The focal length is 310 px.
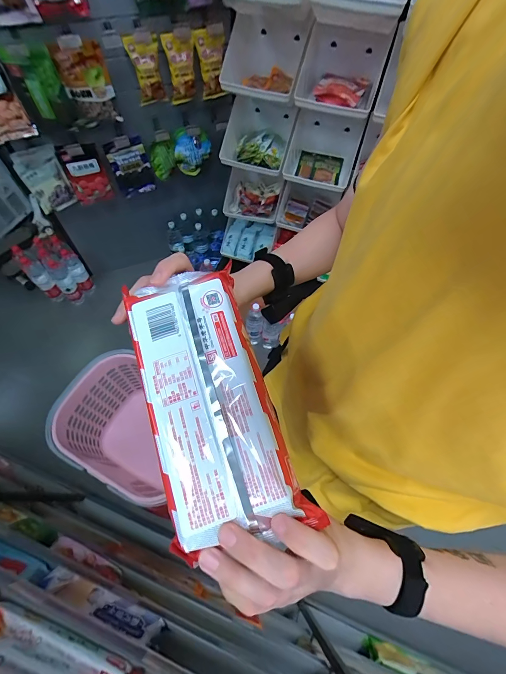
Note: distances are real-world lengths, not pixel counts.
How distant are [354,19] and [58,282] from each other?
1633 millimetres

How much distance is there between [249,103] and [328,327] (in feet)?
3.709

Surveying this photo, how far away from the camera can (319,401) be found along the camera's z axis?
365 millimetres

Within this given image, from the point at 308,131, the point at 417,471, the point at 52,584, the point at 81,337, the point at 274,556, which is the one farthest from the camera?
the point at 81,337

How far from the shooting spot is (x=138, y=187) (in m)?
1.446

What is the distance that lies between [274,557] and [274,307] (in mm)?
332

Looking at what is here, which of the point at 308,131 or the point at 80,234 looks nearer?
the point at 308,131

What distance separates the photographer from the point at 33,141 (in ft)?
3.610

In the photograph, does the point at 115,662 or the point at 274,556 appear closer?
the point at 274,556

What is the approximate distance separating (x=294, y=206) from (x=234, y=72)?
0.493m

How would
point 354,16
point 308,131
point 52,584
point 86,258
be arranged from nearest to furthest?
point 52,584 < point 354,16 < point 308,131 < point 86,258

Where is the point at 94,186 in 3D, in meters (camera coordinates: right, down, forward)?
(-0.699, -0.662, 1.343)

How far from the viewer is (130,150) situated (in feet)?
4.281

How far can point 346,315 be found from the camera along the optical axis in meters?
0.323

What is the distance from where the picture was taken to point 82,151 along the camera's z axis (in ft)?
3.911

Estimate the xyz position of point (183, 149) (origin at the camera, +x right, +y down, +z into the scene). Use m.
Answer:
(-0.323, -0.873, 1.422)

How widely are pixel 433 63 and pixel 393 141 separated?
54mm

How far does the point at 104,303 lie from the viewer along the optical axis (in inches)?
72.25

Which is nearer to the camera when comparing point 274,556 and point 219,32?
point 274,556

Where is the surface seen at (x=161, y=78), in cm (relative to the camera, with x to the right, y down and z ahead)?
(-36.2, -102.2, 120.6)

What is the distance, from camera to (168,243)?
1.868 meters

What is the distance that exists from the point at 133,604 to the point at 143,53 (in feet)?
5.436

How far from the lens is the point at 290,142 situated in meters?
1.073
